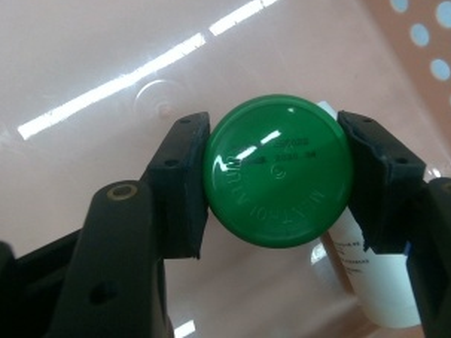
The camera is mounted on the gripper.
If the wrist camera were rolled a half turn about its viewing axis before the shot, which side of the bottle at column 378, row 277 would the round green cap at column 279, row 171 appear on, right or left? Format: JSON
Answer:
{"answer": "right"}
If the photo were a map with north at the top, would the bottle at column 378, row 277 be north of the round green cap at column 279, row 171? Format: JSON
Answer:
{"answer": "no"}
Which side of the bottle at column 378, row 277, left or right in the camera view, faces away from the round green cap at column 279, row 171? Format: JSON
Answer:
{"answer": "right"}
